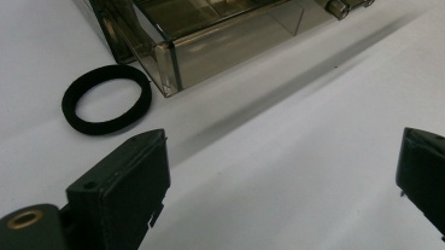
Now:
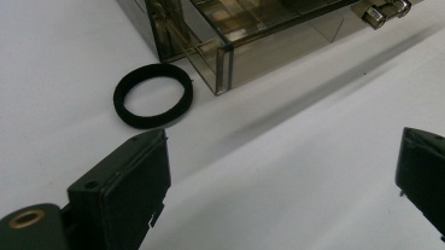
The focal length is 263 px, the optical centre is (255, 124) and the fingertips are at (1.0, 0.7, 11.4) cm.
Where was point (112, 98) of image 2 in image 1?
[60, 105]
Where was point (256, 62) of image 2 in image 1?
[210, 59]
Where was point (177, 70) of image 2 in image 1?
[135, 71]
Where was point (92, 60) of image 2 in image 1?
[41, 64]
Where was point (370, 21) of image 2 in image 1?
[333, 11]
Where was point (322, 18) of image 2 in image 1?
[280, 9]
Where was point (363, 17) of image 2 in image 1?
[326, 7]
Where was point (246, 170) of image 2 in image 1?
[207, 175]
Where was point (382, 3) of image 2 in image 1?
out of view
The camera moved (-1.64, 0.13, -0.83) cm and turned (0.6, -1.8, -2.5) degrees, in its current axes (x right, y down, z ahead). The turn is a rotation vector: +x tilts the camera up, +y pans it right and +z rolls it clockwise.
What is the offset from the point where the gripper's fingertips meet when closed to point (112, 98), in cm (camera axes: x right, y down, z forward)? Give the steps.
Match in image 1: (60, 105)
Lens distortion: small
With the camera's turn undone = (60, 105) rotated by (-0.6, 1.8, 2.5) degrees = (74, 100)
Disparity in x = 74 - 112 = -38 px
Pixels from centre = 74 - 255 = -181 px
Depth = (focal length · move right - pixels from centre · move ahead) / disparity = (263 · (-1.64) - (-181) · (-0.83)) / (-38) = (-431.32 - 150.23) / (-38) = -581.55 / (-38) = 15.3 cm
Right of the camera = (x - centre x) · depth / focal length = (112 - 255) · 15.3 / 263 = -8.3 cm
Down from the camera = (y - centre y) · depth / focal length = (98 - 124) · 15.3 / 263 = -1.5 cm
From the fingertips = (right, down, depth) - fingertips = (-8.3, -1.5, 15.3) - (1.0, 0.7, 11.4) = (-9.3, -2.2, 3.9) cm
Between the fingers? no
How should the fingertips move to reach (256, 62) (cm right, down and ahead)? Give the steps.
Match in image 1: (210, 59)
Lens distortion: small
With the camera's turn undone = (210, 59) rotated by (-0.6, 1.8, 2.5) degrees = (221, 61)
Disparity in x = 221 - 256 = -35 px
Pixels from centre = 221 - 255 = -34 px
Depth = (focal length · move right - pixels from centre · move ahead) / disparity = (263 · (-1.64) - (-34) · (-0.83)) / (-35) = (-431.32 - 28.22) / (-35) = -459.54 / (-35) = 13.1 cm
Right of the camera = (x - centre x) · depth / focal length = (256 - 255) · 13.1 / 263 = 0.0 cm
Down from the camera = (y - centre y) · depth / focal length = (62 - 124) · 13.1 / 263 = -3.1 cm
From the fingertips = (right, down, depth) - fingertips = (0.0, -3.1, 13.1) - (1.0, 0.7, 11.4) = (-1.0, -3.8, 1.7) cm
Between the fingers? no
